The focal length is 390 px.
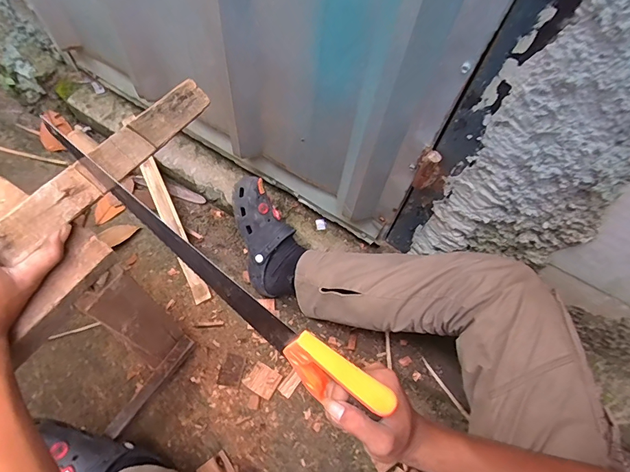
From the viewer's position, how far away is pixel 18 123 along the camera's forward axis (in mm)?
1015

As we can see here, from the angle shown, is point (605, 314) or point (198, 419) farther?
point (198, 419)

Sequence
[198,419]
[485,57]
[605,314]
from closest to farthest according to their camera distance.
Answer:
[485,57], [605,314], [198,419]

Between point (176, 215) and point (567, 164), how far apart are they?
728 mm

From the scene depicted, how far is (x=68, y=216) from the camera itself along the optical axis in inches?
15.16

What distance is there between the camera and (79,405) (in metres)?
0.722

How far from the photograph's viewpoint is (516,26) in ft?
1.221

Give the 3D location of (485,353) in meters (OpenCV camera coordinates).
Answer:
(0.225, 0.155, 0.516)

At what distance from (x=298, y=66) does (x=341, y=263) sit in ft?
1.115

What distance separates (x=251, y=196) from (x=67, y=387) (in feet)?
1.633

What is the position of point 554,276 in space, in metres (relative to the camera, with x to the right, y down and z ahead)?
(0.387, 0.065, 0.631)

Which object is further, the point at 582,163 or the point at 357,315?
the point at 357,315

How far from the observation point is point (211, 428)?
2.345ft

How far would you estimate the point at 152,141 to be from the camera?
1.414 feet

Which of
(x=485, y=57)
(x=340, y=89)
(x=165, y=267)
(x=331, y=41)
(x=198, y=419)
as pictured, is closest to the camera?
(x=485, y=57)

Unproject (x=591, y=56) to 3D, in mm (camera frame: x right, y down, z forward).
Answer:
(252, -163, 356)

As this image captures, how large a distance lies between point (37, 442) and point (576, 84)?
21.29 inches

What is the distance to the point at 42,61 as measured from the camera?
3.204 feet

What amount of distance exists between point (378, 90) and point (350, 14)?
94 millimetres

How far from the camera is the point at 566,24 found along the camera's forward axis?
34.8 centimetres

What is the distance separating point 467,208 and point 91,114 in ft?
2.923

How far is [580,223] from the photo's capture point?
0.515 metres

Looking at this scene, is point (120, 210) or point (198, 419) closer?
point (198, 419)
